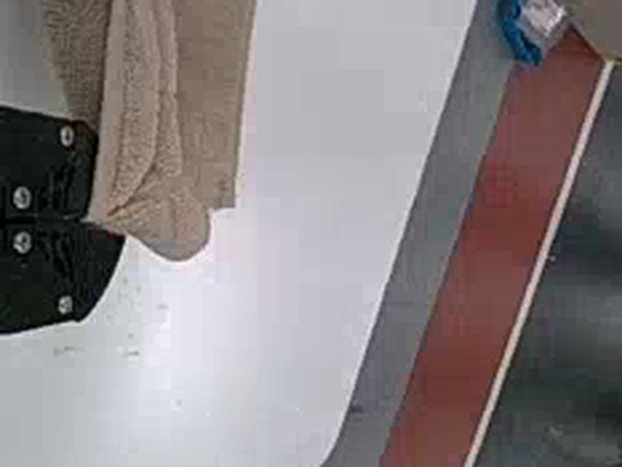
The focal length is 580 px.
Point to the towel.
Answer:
(204, 46)

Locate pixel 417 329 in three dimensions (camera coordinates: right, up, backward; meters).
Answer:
(0.416, -0.373, -2.265)

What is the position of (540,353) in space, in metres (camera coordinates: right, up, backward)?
(1.310, -0.685, -3.303)

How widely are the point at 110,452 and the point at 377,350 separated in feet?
5.744

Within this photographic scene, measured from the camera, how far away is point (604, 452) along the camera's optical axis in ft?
16.578

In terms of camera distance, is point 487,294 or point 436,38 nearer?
point 436,38

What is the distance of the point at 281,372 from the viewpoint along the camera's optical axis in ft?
1.713

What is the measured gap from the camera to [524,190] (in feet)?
8.481

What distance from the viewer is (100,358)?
1.285 ft

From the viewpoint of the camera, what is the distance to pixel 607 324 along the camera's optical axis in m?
4.049

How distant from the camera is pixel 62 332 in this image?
0.369 metres

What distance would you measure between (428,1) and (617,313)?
170.16 inches

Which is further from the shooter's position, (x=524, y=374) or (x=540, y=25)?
(x=524, y=374)

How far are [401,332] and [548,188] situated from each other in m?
1.136

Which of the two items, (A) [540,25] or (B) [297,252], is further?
(A) [540,25]

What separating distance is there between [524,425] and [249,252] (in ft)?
11.298

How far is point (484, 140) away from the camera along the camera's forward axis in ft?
7.267

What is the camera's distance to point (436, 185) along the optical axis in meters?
2.075
